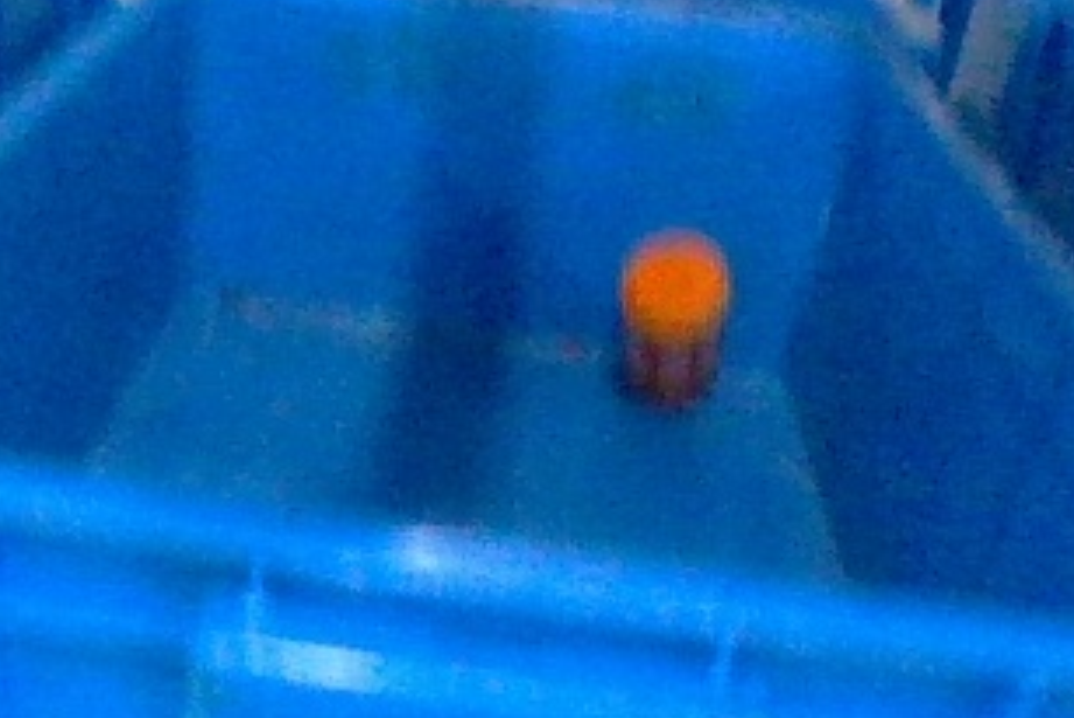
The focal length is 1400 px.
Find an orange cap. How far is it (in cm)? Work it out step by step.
Pixel: (676, 292)
Edge pixels: (676, 232), (676, 344)
Span in the image = 344 - 232 = 112 px
Physical span ≈ 5.1 cm
Depth = focal length · physical span / span in the image = 1400 · 5.1 / 112 = 63.7 cm
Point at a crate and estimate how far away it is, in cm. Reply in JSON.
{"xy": [383, 642], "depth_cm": 25.5}
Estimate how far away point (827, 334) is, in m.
0.594
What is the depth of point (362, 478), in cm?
58.6
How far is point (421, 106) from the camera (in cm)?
63.2
